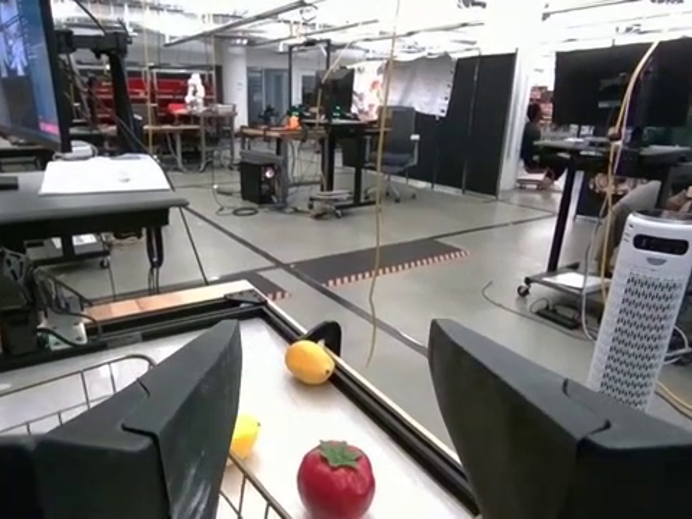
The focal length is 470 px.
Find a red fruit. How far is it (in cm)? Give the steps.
Pixel: (336, 485)
Endpoints: (297, 480), (374, 480)
Size in the image = 374 − 297 = 77 px
Physical size ≈ 6.7 cm
Distance from the camera = focal length × physical size ÷ size in the image = 470 × 6.7 ÷ 77 = 40.9 cm
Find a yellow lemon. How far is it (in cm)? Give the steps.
Pixel: (307, 359)
Endpoints: (291, 345), (326, 379)
Size in the image = √((326 − 291)² + (379 − 345)²) = 49 px
Physical size ≈ 6.5 cm
Distance from the camera = focal length × physical size ÷ size in the image = 470 × 6.5 ÷ 49 = 62.3 cm
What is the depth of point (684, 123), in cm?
235.3
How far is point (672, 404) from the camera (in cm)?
200.6
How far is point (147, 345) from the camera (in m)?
0.73
